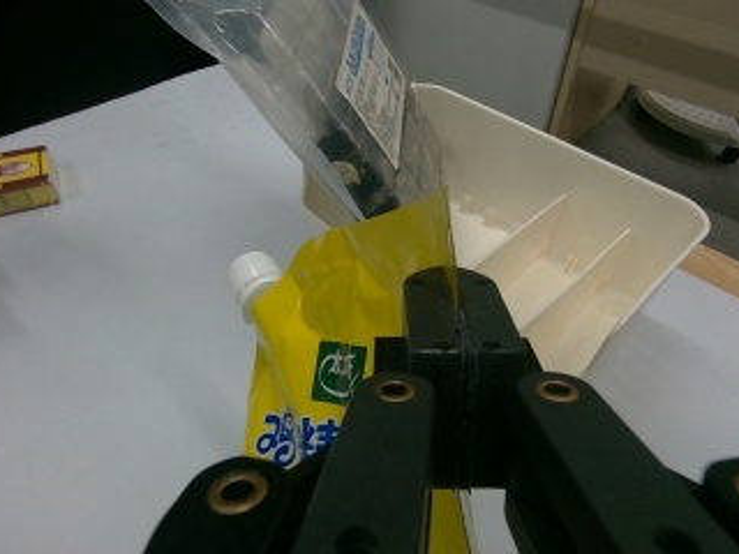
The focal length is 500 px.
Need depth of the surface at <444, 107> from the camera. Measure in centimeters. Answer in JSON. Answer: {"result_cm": 38.5}
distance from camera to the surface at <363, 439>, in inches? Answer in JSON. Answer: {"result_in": 2.4}
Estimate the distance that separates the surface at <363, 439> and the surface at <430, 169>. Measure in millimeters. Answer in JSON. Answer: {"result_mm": 292}
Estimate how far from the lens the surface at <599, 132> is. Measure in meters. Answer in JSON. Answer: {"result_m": 1.670}
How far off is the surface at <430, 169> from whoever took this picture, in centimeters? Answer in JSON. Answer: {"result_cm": 33.5}
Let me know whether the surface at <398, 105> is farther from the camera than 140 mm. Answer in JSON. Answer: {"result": true}
